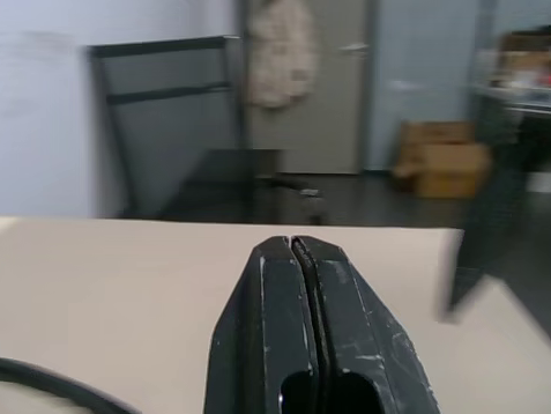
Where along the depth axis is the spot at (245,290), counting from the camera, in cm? 7.8 cm
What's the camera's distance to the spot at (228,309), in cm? 7.9 cm
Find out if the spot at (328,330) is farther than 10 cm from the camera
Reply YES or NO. NO
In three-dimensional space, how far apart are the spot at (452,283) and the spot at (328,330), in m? 0.108 m
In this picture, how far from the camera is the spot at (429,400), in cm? 6.3 cm
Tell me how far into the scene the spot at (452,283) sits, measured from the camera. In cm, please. 16.1 cm
